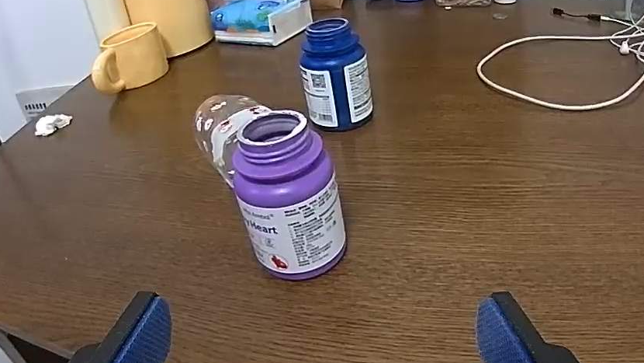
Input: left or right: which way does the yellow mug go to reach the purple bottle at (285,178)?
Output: right
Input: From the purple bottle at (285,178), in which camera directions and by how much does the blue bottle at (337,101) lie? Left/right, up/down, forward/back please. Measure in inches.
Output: 1.3 right, 2.6 up and 6.7 forward
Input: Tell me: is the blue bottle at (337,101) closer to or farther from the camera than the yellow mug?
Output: closer
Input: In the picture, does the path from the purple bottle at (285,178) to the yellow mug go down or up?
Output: up
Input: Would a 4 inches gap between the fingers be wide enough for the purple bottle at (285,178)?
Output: Yes.
